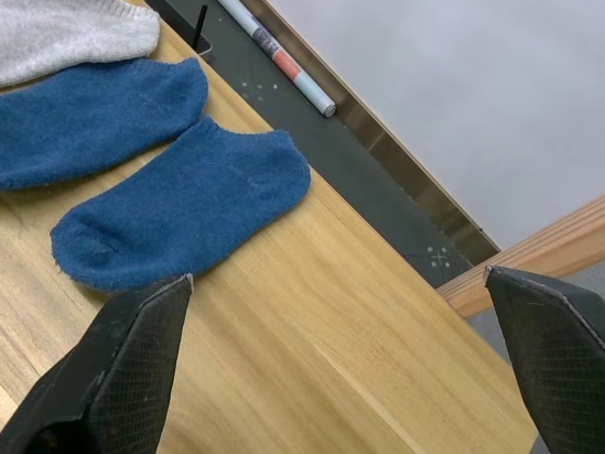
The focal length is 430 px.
Comparing the surface at (x=15, y=186) with the surface at (x=282, y=63), the object at greater depth is the surface at (x=282, y=63).
Looking at the surface at (x=299, y=31) and the surface at (x=126, y=177), the camera sits closer to the surface at (x=126, y=177).
Relative to the camera, the surface at (x=120, y=395) sits at a depth of 2.6 inches.
distance from the surface at (x=299, y=31) to the surface at (x=15, y=186) is roughly 43.8 inches
The range from the camera to the surface at (x=343, y=313) is 10.8 inches.
